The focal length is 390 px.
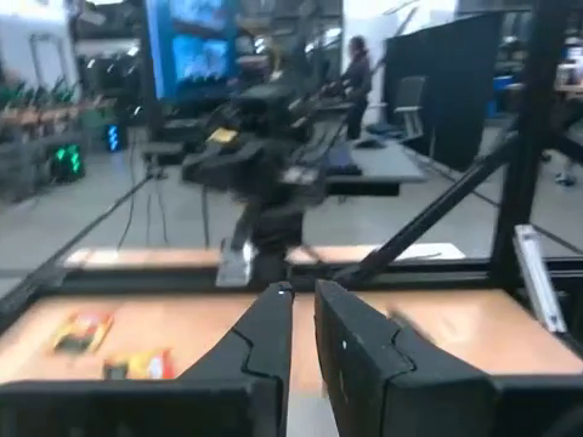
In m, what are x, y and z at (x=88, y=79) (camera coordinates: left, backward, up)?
(2.706, -5.022, 1.849)

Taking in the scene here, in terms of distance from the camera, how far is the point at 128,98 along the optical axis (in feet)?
17.674

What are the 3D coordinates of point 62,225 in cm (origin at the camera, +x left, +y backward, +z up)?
(200.3, -328.2, -5.8)

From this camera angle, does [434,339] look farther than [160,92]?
No

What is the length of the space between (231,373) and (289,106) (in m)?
0.413

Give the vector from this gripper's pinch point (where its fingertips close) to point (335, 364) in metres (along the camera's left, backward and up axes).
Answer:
(-0.007, 0.026, -0.011)

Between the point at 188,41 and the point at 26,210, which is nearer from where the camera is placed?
the point at 188,41

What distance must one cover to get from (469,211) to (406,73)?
2.153 metres

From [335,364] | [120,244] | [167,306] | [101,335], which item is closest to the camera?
[335,364]

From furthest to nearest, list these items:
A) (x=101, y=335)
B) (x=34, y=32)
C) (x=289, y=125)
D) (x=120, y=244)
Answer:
(x=34, y=32) > (x=120, y=244) > (x=101, y=335) > (x=289, y=125)

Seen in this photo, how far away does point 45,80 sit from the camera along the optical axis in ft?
15.290

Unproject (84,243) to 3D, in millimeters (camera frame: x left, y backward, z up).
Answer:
(1605, -2922, -193)

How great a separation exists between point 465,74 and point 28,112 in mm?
4845

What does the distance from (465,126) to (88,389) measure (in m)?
4.576

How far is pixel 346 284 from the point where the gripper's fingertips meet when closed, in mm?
519

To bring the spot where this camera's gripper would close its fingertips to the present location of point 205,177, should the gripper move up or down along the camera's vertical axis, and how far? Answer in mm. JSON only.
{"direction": "up", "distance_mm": 59}

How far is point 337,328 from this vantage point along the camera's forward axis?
8.1 centimetres

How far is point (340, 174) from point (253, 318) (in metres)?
1.014

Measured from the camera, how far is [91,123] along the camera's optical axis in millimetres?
5203

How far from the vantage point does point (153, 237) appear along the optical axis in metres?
2.993

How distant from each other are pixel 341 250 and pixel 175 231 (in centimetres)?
254.3

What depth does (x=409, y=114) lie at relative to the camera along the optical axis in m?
4.902

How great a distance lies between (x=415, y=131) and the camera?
4.853 meters

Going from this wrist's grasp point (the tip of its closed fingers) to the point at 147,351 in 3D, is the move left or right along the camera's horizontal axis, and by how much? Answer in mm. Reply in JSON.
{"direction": "left", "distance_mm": 183}

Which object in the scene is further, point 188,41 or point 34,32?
point 34,32

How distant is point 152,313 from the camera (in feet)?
1.820

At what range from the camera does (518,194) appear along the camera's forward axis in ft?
1.907
